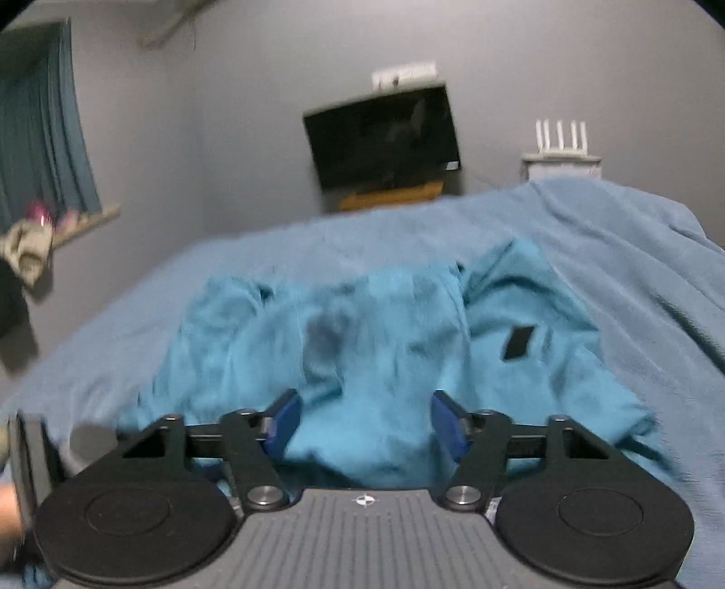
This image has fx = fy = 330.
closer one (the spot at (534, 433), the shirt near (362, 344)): spot at (534, 433)
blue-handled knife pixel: Not in the image
